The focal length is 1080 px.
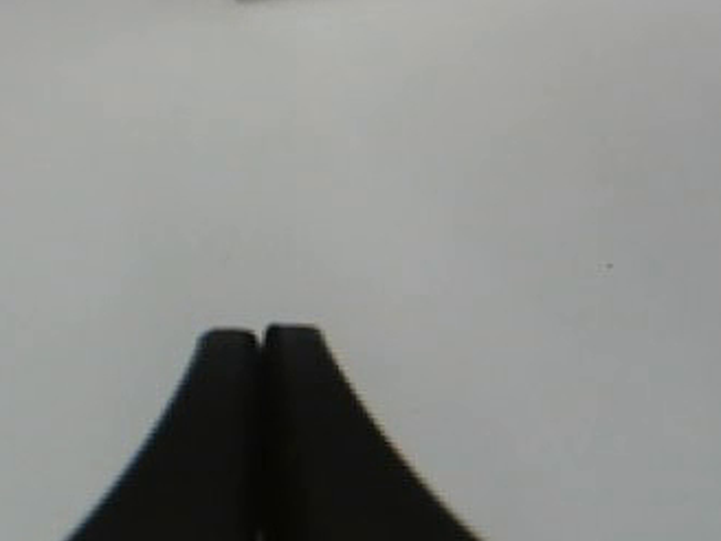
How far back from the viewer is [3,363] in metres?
0.405

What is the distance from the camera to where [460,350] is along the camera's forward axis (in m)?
0.417

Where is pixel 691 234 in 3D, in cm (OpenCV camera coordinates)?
(13.1, -1.6, 45.2)

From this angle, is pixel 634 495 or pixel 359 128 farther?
pixel 359 128

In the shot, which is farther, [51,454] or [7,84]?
[7,84]

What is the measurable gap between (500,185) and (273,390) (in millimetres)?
369

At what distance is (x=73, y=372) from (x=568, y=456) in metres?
0.179

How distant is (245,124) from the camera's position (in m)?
0.479

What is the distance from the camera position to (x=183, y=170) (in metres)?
0.463

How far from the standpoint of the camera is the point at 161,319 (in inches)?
16.50

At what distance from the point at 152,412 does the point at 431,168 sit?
0.159 m

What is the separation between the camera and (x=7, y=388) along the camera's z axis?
40.0cm

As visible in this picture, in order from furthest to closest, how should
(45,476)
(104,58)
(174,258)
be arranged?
1. (104,58)
2. (174,258)
3. (45,476)

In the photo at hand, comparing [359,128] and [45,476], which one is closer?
[45,476]

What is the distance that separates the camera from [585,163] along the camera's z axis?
47.1 cm

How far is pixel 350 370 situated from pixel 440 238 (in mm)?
71

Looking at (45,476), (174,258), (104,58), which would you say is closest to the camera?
(45,476)

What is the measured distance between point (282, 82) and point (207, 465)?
41.9cm

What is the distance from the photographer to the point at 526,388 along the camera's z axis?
409 millimetres

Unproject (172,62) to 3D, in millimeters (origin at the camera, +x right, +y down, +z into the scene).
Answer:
(-88, -97, 501)

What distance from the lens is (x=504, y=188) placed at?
462 millimetres

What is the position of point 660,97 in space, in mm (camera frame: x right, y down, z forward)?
(134, -78, 496)
